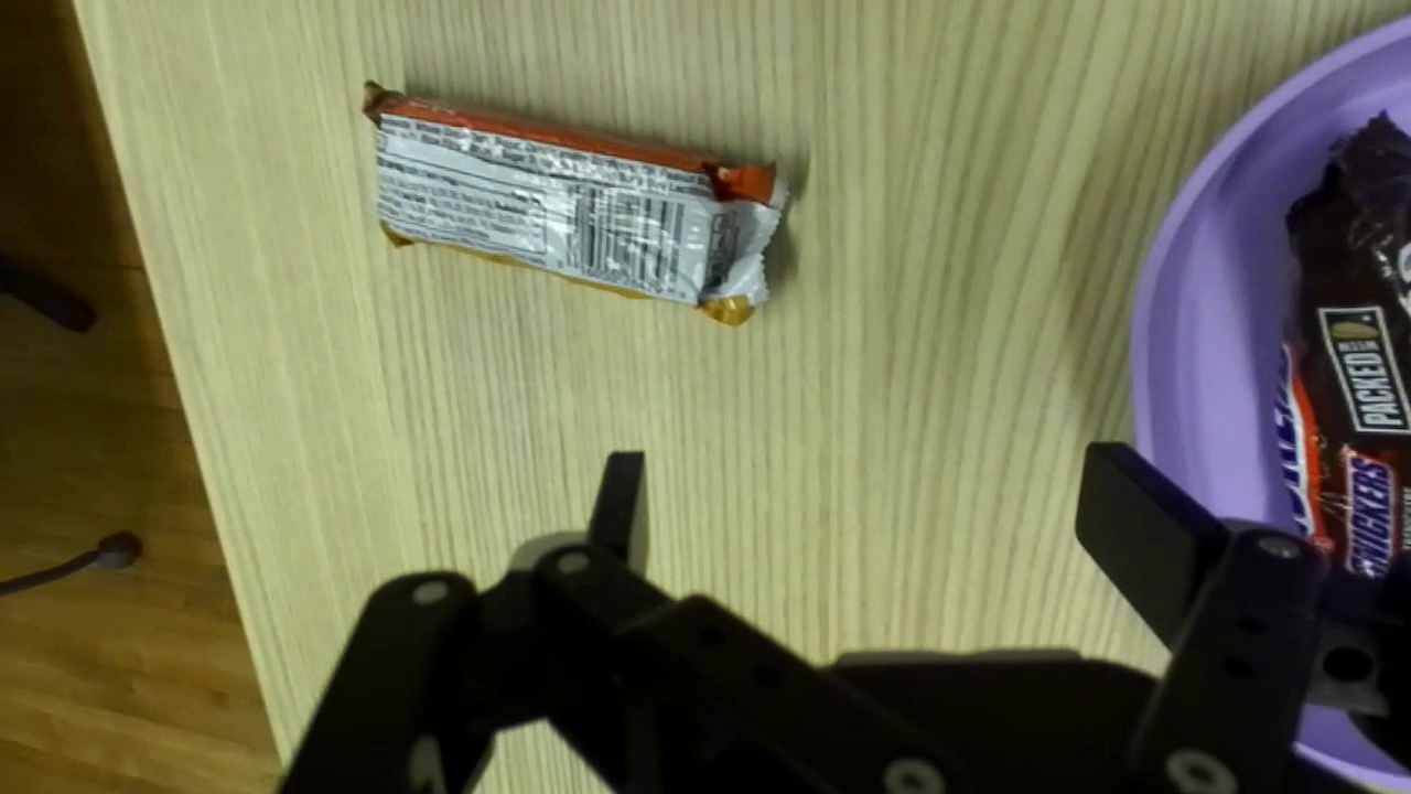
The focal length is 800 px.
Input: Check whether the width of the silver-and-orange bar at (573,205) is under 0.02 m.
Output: no
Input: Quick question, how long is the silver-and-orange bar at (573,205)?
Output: It's 11.0 cm long.
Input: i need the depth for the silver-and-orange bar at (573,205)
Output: Roughly 21.0 cm.
